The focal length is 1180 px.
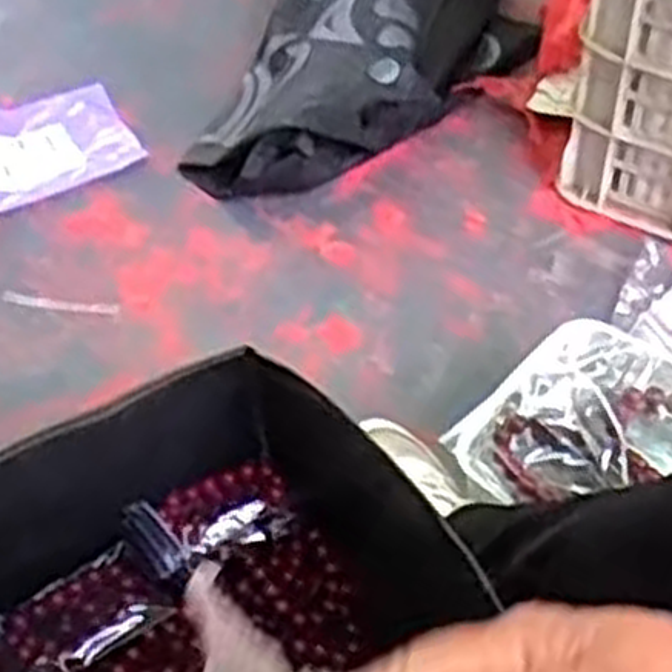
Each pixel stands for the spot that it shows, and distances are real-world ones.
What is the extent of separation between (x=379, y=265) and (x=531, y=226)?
0.528 feet

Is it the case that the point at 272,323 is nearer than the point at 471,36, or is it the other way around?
the point at 272,323

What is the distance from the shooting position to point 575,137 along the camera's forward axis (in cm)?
116.1

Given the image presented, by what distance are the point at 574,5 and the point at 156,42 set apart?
0.488 meters

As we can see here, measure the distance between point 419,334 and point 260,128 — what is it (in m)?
0.257

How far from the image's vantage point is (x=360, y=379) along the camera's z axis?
103.9 centimetres

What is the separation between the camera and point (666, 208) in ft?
3.702

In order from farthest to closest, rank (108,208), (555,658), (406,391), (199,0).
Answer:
(199,0) > (108,208) > (406,391) > (555,658)

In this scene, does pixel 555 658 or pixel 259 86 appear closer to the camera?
pixel 555 658

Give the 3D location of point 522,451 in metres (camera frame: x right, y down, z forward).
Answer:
(0.133, 0.082, 0.834)

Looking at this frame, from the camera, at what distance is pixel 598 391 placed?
837 mm

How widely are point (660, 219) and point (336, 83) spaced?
341 mm

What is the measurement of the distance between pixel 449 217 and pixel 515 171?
10.0cm

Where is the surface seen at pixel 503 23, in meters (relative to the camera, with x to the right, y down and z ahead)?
(0.190, -0.354, 1.334)

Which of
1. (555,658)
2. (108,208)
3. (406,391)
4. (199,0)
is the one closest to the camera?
(555,658)

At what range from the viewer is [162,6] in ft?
4.787

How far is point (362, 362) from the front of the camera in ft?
3.446

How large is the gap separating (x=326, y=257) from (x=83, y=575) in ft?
1.364

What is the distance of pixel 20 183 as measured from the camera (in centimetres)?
121.4

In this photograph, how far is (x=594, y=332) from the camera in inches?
36.62

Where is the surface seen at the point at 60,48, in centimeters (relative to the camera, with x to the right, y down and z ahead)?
(-32.6, -34.1, 142.5)

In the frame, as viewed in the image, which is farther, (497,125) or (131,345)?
(497,125)

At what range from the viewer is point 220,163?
119.2 cm
